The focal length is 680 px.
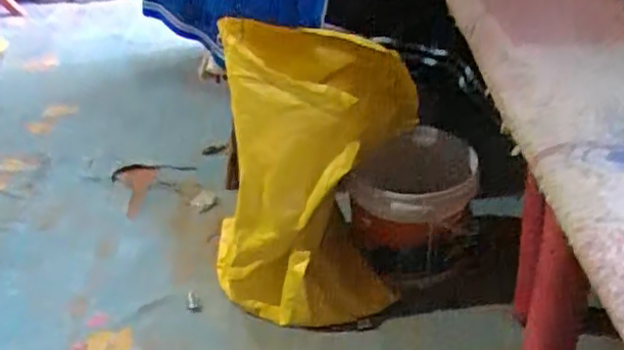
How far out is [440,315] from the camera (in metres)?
0.998

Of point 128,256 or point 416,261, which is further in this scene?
point 128,256

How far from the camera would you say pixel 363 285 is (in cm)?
101.6

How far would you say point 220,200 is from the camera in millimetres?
1288

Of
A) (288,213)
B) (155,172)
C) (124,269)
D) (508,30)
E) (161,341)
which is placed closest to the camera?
(508,30)

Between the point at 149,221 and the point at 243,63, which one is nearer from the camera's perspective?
the point at 243,63

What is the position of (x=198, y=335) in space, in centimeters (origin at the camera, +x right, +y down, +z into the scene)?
(-17.5, 24.7, 104.7)

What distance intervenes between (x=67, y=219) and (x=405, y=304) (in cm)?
67.8

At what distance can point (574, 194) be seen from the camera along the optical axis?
42.5 centimetres

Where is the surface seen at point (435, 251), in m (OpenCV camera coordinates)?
(0.182, 0.113, 1.001)

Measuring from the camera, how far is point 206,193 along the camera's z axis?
1297 millimetres

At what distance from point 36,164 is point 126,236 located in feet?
0.929

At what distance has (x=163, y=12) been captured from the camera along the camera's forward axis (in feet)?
3.963

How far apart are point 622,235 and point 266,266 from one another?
2.183ft

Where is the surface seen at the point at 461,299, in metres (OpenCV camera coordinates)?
(0.231, 0.193, 1.056)

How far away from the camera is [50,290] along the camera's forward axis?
1.186 m

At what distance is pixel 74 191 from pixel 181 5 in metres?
0.484

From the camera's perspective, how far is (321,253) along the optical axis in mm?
970

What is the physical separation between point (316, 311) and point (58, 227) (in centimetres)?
57.0

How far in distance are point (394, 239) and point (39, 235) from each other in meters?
0.691

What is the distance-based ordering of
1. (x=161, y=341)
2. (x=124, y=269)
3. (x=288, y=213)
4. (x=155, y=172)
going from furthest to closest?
(x=155, y=172)
(x=124, y=269)
(x=161, y=341)
(x=288, y=213)

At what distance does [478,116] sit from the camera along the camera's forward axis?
1.065 m

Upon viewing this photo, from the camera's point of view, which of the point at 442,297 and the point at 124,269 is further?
the point at 124,269
